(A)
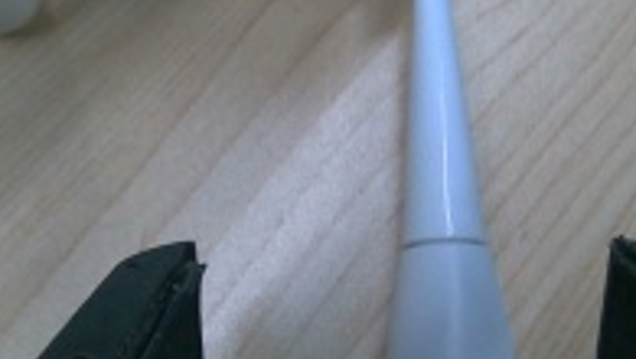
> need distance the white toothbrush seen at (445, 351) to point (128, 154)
7.5 centimeters
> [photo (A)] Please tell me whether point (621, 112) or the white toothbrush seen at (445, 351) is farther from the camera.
Point (621, 112)
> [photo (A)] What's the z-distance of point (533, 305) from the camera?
13.9 centimeters
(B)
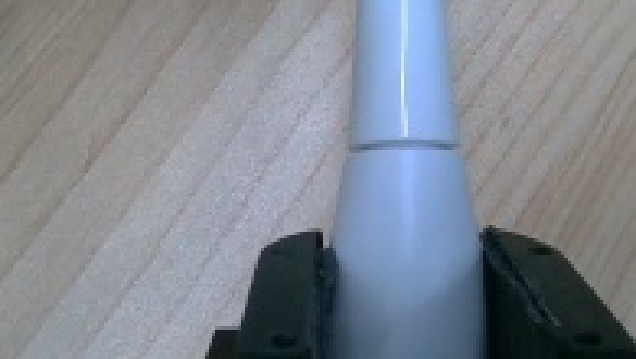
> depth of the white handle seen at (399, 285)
9.0 centimeters
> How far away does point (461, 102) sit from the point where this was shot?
13.5 centimeters
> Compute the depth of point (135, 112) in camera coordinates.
13.4 centimeters
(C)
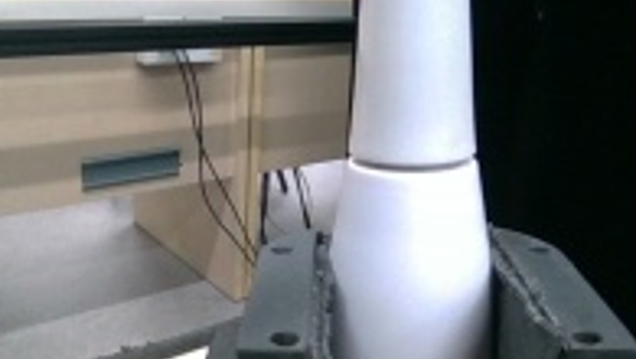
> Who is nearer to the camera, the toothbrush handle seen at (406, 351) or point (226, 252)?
The toothbrush handle seen at (406, 351)
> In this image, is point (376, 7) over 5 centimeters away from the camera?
Yes
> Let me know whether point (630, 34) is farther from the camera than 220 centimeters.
No
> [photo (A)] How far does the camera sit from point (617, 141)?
14.9 centimeters
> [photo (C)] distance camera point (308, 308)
8.4 centimeters
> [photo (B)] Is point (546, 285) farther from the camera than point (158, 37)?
No
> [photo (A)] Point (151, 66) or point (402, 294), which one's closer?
Point (402, 294)
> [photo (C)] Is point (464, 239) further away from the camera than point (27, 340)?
No
